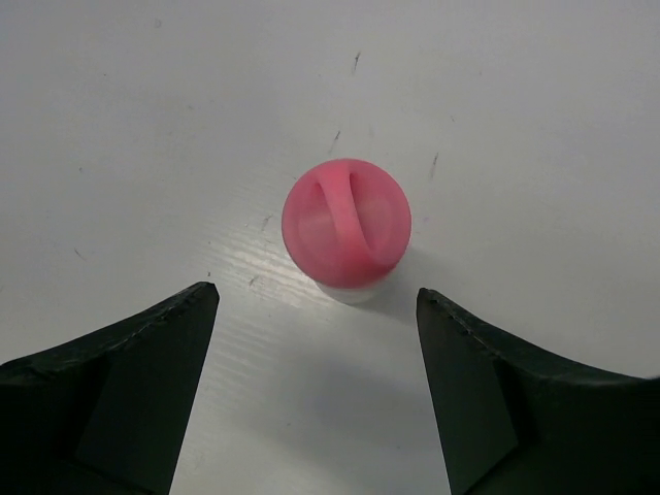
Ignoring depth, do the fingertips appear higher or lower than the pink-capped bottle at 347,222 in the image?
lower
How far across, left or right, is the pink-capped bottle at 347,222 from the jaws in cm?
right 1.1 cm
